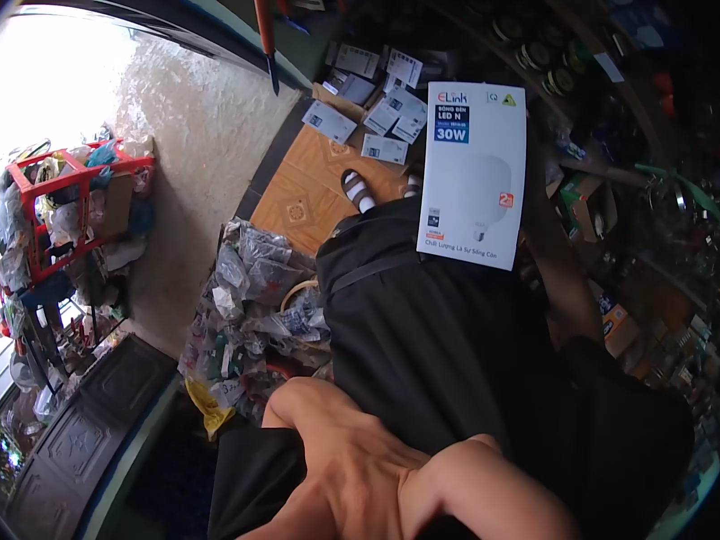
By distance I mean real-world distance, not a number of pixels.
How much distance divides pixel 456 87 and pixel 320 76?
0.84 meters

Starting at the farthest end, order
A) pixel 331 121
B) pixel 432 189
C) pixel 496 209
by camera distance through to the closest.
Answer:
pixel 331 121 → pixel 432 189 → pixel 496 209

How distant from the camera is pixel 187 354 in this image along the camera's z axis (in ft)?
5.21

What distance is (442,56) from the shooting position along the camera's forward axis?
0.67 m

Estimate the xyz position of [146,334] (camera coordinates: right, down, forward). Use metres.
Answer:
(-1.748, 0.526, 1.725)

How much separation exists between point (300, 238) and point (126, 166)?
1.03m

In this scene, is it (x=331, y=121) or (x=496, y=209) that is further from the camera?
(x=331, y=121)

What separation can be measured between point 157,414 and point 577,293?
227.0 cm

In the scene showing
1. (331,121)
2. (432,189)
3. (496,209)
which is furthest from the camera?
(331,121)

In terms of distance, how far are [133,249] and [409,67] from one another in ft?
5.71

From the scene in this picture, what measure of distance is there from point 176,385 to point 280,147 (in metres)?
1.84

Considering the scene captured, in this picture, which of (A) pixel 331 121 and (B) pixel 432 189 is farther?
(A) pixel 331 121

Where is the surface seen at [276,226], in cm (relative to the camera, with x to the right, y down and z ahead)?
(-41.6, -21.9, 133.7)

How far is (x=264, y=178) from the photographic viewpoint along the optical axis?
124.8 centimetres

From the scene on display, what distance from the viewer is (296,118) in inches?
44.14

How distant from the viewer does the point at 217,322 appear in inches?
55.11

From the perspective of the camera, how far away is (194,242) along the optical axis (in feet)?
4.83

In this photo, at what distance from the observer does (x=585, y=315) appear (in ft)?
0.89

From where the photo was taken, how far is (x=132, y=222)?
3.775 ft

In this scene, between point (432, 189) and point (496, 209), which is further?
point (432, 189)

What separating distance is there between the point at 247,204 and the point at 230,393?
1.16m

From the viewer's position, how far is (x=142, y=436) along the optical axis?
45.78 inches

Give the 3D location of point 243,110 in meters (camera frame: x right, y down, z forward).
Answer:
(-0.562, -0.800, 1.114)
